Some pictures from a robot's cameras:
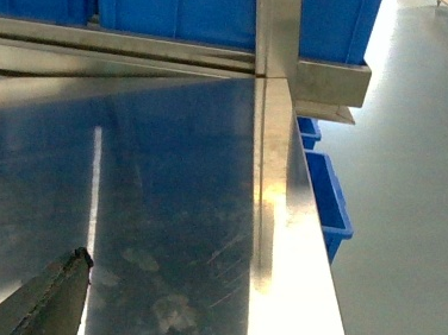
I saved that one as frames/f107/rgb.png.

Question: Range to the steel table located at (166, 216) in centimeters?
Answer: 45.7 cm or so.

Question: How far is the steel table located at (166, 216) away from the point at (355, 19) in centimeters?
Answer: Roughly 50.8 cm in a straight line.

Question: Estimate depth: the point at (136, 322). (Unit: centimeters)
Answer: Roughly 34.9 cm from the viewpoint.

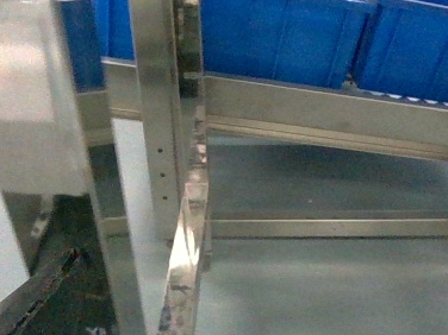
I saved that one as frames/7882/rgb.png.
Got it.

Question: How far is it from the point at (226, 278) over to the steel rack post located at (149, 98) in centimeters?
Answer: Around 35.4 cm, point to point.

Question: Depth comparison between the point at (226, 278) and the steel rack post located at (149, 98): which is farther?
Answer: I'd go with the point at (226, 278).

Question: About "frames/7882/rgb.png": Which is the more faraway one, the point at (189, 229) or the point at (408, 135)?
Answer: The point at (408, 135) is further away.

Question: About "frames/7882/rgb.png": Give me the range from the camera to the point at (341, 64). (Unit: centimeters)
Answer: I'd say 83.5 cm.

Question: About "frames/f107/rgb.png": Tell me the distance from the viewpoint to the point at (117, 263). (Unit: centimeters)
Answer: 40.2 cm from the camera.

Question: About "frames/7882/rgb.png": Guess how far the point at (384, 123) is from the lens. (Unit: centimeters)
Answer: Roughly 84.4 cm from the viewpoint.

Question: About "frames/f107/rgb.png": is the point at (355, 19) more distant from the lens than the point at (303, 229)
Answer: yes

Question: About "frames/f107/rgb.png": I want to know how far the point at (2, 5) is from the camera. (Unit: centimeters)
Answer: Roughly 83.6 cm.

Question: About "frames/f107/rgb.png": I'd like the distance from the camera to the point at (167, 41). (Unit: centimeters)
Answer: Maybe 78.0 cm.

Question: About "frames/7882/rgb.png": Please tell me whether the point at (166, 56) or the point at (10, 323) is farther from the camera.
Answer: The point at (166, 56), by depth.

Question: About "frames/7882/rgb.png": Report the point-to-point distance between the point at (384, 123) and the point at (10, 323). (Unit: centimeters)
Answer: It's about 83.6 cm.

